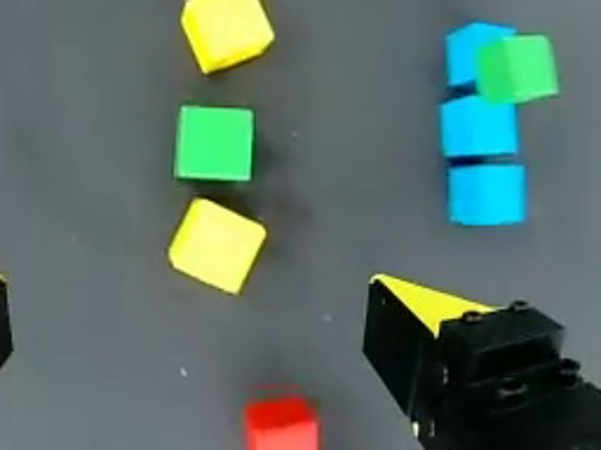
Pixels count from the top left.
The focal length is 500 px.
Question: Pixel 400,416 closer than 17 centimetres to the lens? Write 1 for yes and 0 for no.
Answer: 0

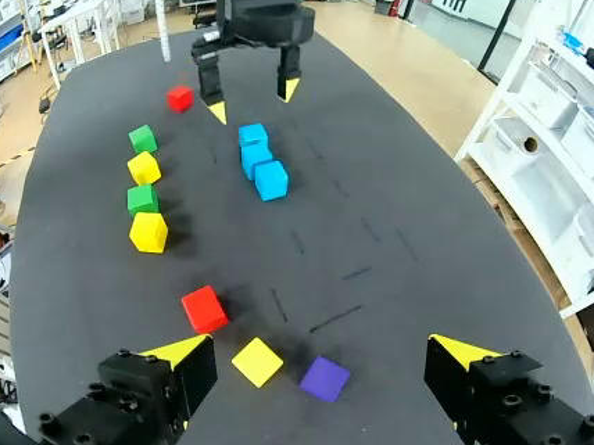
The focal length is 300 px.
Question: The purple cube at 322,379 closer than 9.7 centimetres to the lens? Write 1 for yes and 0 for no.
Answer: 0

